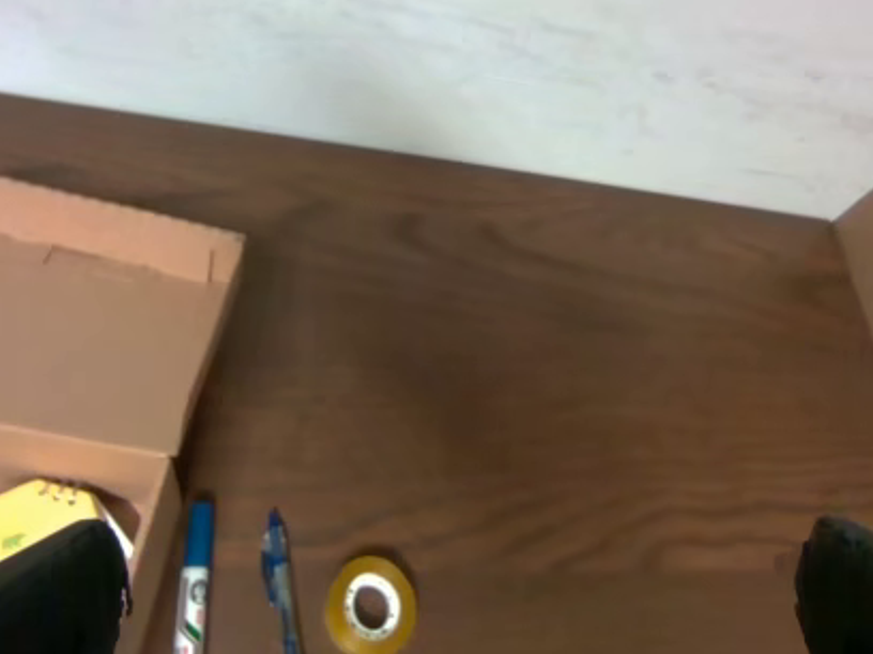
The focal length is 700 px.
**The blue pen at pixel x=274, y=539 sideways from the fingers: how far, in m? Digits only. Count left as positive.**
0.114

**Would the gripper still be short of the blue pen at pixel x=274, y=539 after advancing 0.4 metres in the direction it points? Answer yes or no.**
No

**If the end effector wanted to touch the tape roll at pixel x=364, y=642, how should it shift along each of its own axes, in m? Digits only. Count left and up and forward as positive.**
(0.055, -0.271, 0.221)

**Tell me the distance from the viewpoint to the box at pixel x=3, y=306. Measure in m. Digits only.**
0.380

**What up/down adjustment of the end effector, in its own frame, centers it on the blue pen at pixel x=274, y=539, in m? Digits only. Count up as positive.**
-0.231

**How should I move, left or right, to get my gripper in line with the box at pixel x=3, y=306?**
left

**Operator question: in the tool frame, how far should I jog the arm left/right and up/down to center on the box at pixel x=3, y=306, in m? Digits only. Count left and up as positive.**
(0.252, -0.079)

